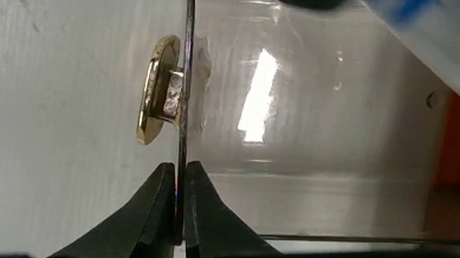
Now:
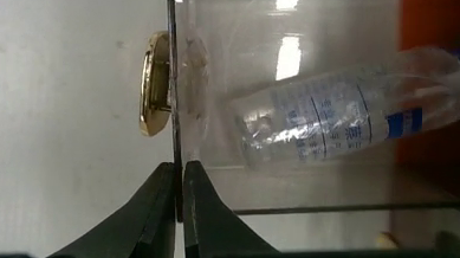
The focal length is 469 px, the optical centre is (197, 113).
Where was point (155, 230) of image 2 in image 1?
on the gripper
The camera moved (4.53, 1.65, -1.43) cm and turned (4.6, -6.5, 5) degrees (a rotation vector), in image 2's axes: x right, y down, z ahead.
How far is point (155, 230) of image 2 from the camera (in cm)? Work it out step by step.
In image 1: it moves with the camera, so can't triangulate
Depth ~ 9.2 cm
